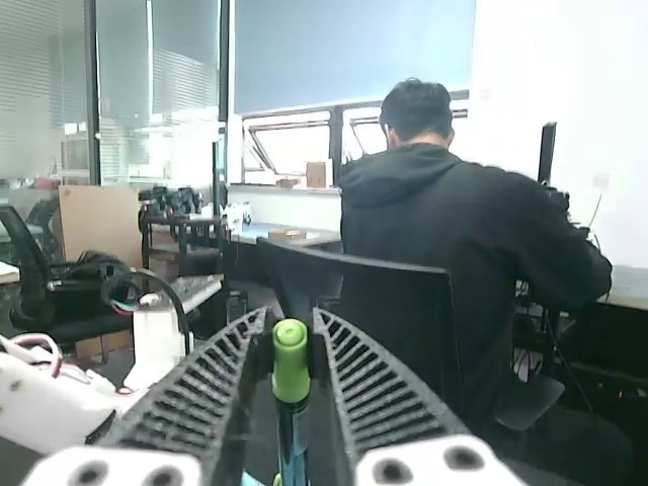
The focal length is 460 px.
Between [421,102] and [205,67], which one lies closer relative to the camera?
[421,102]

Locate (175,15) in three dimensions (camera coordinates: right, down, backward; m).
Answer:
(-0.948, -1.500, -3.082)

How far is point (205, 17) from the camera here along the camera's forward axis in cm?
314.5

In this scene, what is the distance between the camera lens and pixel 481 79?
2.038 meters

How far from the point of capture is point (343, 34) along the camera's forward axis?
248.1 centimetres

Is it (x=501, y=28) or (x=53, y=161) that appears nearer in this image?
(x=501, y=28)

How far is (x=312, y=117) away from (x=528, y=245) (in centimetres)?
203.3

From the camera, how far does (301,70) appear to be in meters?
2.670

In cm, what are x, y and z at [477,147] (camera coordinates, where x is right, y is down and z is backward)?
(71.2, -41.3, -205.0)

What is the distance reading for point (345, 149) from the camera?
2.517 metres

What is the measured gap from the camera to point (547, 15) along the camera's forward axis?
73.25 inches

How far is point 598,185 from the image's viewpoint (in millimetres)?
1756

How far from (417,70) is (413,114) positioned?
1.420 metres

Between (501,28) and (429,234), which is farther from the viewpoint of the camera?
(501,28)

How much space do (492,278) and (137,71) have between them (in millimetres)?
2924

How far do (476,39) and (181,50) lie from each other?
1.977m

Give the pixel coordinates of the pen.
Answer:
(291,374)

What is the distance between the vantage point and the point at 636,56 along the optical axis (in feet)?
5.482
